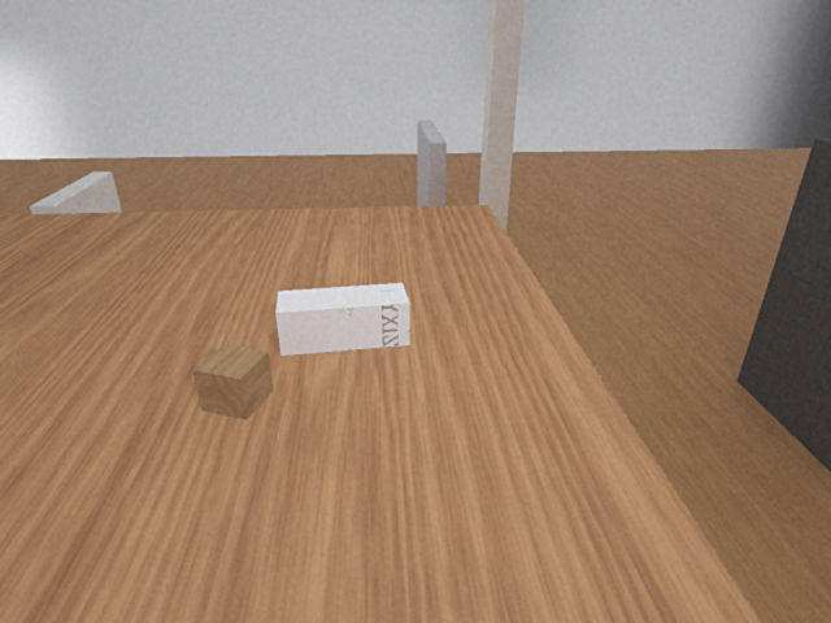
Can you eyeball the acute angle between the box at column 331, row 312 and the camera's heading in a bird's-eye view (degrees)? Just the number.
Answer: 80
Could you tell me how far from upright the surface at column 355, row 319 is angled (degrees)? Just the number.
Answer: 0
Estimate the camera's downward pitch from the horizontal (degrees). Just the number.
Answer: 27
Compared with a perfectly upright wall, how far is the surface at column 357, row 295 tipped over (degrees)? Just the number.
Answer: 90
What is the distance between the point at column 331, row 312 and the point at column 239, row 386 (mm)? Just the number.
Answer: 104
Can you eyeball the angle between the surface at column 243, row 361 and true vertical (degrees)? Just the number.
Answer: 89
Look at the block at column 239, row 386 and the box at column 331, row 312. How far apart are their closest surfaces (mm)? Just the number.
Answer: 46
